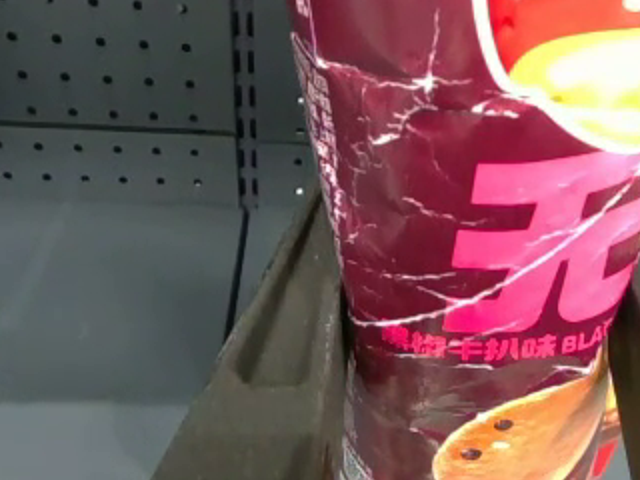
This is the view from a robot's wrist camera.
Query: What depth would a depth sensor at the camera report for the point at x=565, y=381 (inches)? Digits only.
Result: 3.5
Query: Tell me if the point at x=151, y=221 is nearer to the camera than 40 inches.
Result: yes
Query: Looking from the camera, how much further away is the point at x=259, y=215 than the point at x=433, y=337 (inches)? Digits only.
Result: 15.6
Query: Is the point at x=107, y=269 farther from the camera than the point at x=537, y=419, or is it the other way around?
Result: point at x=107, y=269
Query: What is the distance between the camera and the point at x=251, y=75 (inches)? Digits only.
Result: 16.6
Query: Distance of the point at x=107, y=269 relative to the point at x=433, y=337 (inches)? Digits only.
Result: 15.4
